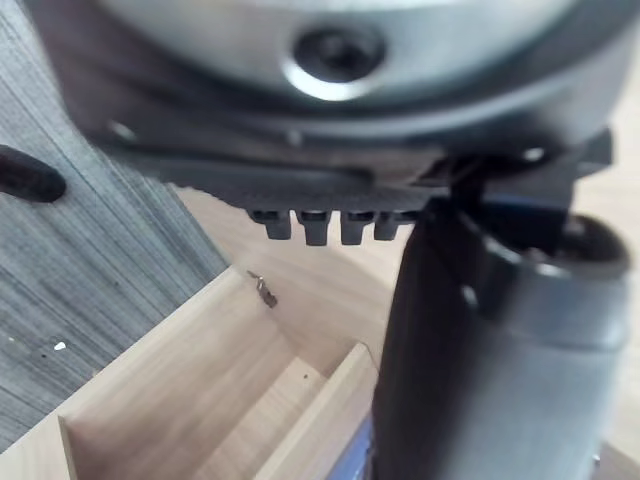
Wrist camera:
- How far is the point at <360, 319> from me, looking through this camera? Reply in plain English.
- Measured from the camera, the point at <360, 319> is 45cm away.
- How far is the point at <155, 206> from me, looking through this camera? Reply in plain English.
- Seen from the camera, the point at <155, 206> lies at a depth of 63cm.
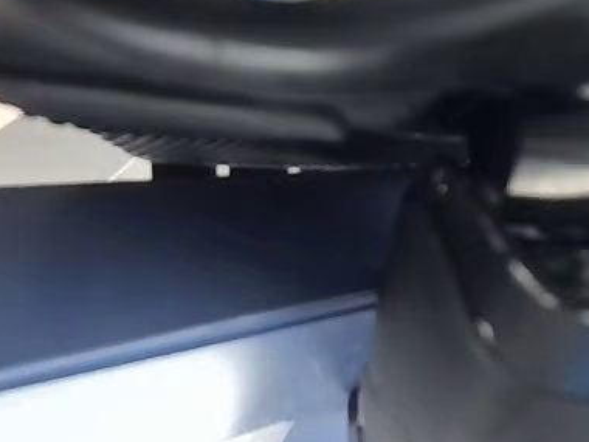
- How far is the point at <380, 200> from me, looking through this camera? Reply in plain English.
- Measured from the camera, the point at <380, 200> is 9cm away.
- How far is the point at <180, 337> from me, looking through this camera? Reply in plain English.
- Seen from the camera, the point at <180, 337> lies at a depth of 7cm.
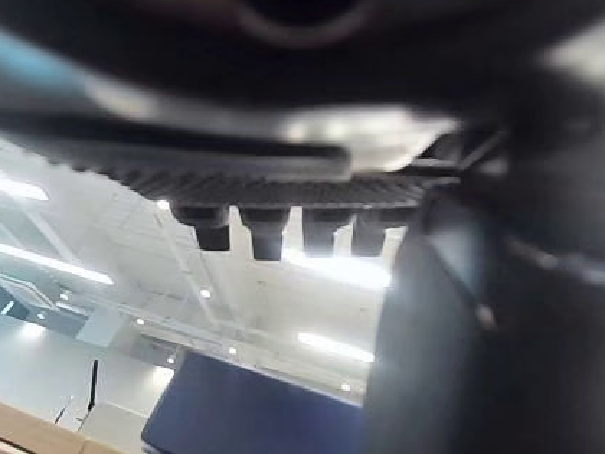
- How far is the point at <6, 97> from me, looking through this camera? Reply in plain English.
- Measured from the camera, the point at <6, 97> is 5cm away.
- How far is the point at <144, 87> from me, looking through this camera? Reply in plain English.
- Seen from the camera, the point at <144, 87> lies at a depth of 5cm.
